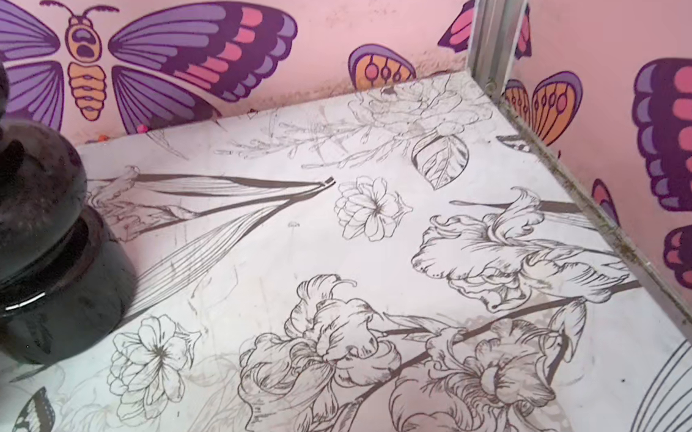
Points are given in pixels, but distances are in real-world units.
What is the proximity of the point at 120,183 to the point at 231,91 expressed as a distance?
0.507 ft

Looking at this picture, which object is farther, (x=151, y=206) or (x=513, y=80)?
(x=513, y=80)

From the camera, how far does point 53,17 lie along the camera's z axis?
37.5 cm

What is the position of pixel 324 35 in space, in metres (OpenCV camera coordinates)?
(-0.023, -0.168, 0.439)

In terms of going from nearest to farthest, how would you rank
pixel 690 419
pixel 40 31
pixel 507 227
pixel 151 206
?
pixel 690 419
pixel 507 227
pixel 151 206
pixel 40 31

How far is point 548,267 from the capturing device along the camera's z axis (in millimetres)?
275

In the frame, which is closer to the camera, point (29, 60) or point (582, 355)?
point (582, 355)

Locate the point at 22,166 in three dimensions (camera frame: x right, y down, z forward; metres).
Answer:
(-0.161, -0.023, 0.199)

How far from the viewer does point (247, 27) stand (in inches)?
16.56

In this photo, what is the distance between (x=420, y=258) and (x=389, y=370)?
8.2 cm

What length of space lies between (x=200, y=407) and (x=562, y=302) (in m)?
0.220

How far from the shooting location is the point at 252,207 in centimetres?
32.2

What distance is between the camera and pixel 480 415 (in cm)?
20.8

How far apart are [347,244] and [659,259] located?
0.225 m

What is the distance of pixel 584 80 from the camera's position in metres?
0.371

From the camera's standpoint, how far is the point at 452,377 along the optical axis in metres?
0.222

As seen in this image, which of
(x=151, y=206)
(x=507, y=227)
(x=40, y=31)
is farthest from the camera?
(x=40, y=31)

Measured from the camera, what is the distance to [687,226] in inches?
11.47

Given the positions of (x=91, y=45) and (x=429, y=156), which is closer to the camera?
(x=429, y=156)

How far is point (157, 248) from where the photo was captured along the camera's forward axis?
0.295 metres

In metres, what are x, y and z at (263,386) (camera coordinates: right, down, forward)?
(-0.046, 0.089, 0.220)

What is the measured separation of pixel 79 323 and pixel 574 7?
1.423ft

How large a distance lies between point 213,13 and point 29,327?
1.009 feet
